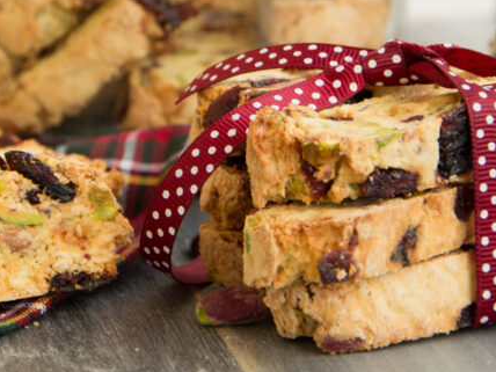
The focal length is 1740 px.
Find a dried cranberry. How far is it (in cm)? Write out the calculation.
Position in the image: (454, 144)
Edge pixels: (452, 175), (457, 107)
Span in the image = √((457 − 452)² + (175 − 107)²) = 68 px
Real span ≈ 1.5 cm
Depth = focal length × real span ÷ span in the image = 1740 × 1.5 ÷ 68 = 38.4 cm
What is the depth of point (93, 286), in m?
0.403
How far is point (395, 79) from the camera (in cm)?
40.7
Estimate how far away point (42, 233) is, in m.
0.398
